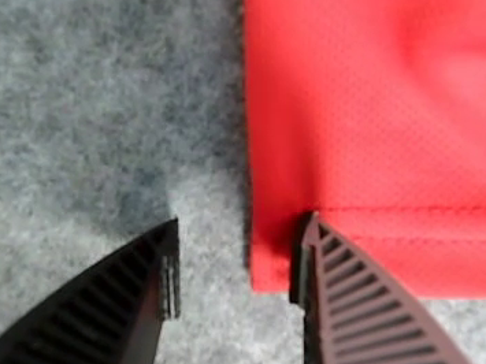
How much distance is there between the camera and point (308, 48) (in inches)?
4.47

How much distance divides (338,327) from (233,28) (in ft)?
0.182

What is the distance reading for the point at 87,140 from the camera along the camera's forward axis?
0.119 meters

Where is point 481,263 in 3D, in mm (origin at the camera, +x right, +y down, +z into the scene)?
(46, 16, 126)

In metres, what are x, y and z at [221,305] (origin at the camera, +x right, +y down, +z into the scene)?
(-0.005, 0.026, 0.134)

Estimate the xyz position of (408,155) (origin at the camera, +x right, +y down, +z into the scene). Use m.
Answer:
(0.031, -0.005, 0.121)

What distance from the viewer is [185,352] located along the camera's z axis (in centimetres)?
13.6

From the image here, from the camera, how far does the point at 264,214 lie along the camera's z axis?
12.5cm

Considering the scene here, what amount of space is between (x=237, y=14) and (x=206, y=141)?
0.082ft

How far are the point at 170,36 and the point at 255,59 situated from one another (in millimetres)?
16

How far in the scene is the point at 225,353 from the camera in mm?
138

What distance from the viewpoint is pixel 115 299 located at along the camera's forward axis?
0.108m

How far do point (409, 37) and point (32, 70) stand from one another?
0.070 meters

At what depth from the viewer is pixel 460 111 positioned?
119 millimetres

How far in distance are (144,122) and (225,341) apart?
0.051 metres

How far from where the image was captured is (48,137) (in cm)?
11.8

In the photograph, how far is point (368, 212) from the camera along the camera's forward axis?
125 mm

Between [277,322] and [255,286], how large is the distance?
11 millimetres
